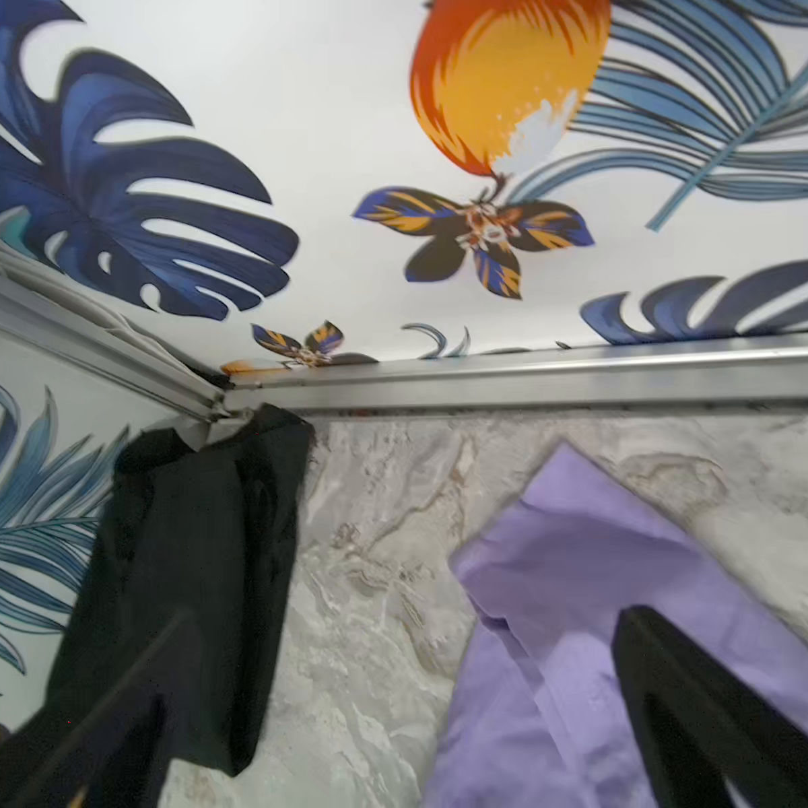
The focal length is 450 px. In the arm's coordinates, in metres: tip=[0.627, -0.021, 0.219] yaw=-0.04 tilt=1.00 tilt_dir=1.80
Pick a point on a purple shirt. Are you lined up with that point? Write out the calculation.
Purple shirt: pixel (558, 594)
Spot straight below the gripper: (542, 630)
Offset right in the image ≈ 0.012 m
Offset up in the image ≈ 0.018 m
Image right, in the arm's axes = (cos(yaw), sin(yaw)) = (cos(-0.04), sin(-0.04)) = (0.999, -0.040)
Image up, in the arm's axes = (-sin(yaw), cos(yaw)) = (0.040, 0.999)
Move = offset right × image right + offset up × image up = 0.012 × (0.999, -0.040) + 0.018 × (0.040, 0.999) = (0.013, 0.018) m
Target = tip + move = (0.627, -0.021) + (0.013, 0.018) = (0.640, -0.003) m
Distance to move = √(0.013² + 0.018²) = 0.022 m
Lined up (within 0.02 m)? 0.022 ≥ 0.02, so no
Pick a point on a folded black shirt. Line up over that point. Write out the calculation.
Folded black shirt: pixel (188, 560)
Spot straight below the gripper: (542, 630)
Offset right in the image ≈ -0.256 m
Offset up in the image ≈ 0.046 m
Image right, in the arm's axes = (cos(yaw), sin(yaw)) = (cos(-0.04), sin(-0.04)) = (0.999, -0.040)
Image up, in the arm's axes = (-sin(yaw), cos(yaw)) = (0.040, 0.999)
Move = offset right × image right + offset up × image up = -0.256 × (0.999, -0.040) + 0.046 × (0.040, 0.999) = (-0.254, 0.056) m
Target = tip + move = (0.627, -0.021) + (-0.254, 0.056) = (0.373, 0.035) m
Distance to move = √((-0.254)² + 0.056²) = 0.260 m
Lined up before the move (within 0.02 m)? 0.260 ≥ 0.02, so no
